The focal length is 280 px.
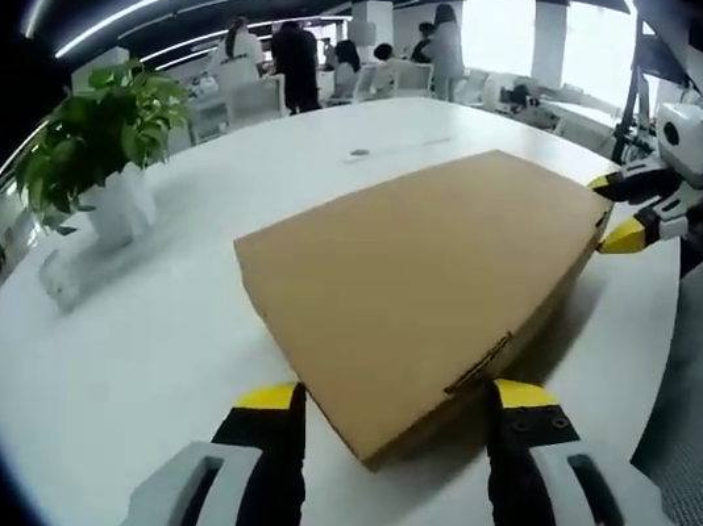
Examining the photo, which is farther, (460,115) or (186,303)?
(460,115)

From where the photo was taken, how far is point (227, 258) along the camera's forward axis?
320mm

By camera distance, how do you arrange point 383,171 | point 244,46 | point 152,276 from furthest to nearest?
point 244,46 > point 383,171 > point 152,276

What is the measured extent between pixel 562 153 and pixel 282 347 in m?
0.80

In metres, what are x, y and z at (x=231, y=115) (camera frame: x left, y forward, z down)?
(0.948, 1.758, -1.101)

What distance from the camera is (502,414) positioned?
0.07 metres

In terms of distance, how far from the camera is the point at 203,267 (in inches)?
12.28

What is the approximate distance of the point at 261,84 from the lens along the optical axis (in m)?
1.73

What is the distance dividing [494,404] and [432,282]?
68mm

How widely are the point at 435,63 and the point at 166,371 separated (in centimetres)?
333.9

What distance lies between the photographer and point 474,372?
0.320 ft

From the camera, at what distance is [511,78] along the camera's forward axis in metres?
3.25

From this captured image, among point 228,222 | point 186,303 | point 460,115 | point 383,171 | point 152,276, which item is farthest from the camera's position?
point 460,115

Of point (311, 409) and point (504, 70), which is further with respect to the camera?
point (504, 70)

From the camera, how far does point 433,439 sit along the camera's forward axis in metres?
0.15

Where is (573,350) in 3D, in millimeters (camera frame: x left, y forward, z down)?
(-191, 178, 78)

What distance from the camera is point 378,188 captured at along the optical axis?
21.2 cm

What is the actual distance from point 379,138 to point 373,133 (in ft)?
0.16

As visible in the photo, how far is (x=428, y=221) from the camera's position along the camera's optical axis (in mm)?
174

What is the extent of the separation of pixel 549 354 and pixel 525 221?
117 millimetres

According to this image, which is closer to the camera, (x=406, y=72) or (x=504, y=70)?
(x=406, y=72)

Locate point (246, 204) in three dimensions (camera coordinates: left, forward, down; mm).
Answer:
(168, 416, -92)

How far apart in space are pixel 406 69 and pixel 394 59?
10.08 inches
